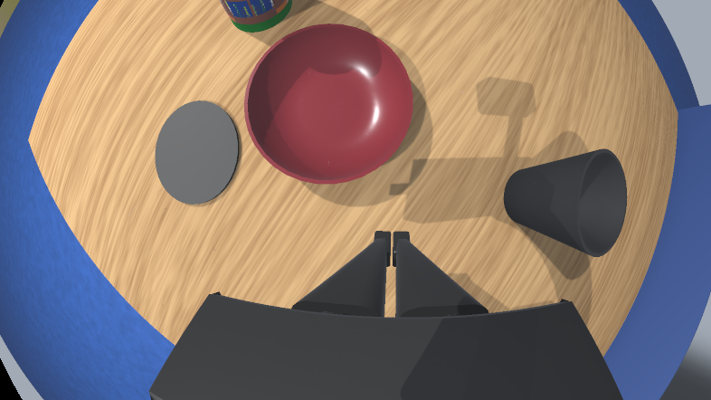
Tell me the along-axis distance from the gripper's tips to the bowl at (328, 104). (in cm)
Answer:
11.1
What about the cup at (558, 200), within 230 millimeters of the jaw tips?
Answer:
yes
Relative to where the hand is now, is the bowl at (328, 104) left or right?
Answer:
left
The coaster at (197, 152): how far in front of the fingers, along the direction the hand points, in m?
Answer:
0.071
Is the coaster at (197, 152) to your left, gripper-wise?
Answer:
yes
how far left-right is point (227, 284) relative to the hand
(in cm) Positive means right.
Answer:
-14.9
